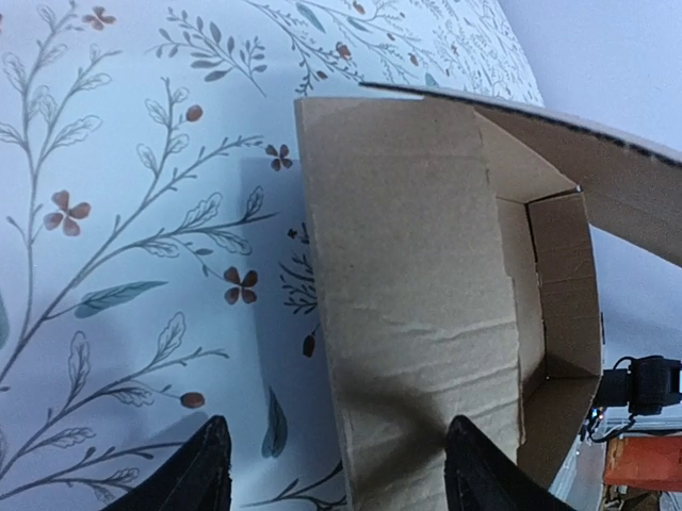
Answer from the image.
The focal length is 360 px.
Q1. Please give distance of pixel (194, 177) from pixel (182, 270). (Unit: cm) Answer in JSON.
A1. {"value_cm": 3}

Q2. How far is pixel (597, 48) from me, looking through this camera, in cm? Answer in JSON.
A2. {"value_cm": 49}

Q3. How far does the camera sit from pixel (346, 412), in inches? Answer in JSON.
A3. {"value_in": 4}

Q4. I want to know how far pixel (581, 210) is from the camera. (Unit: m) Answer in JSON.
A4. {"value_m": 0.27}

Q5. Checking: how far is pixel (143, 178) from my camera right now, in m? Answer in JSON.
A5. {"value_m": 0.10}

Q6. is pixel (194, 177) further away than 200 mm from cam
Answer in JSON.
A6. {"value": false}

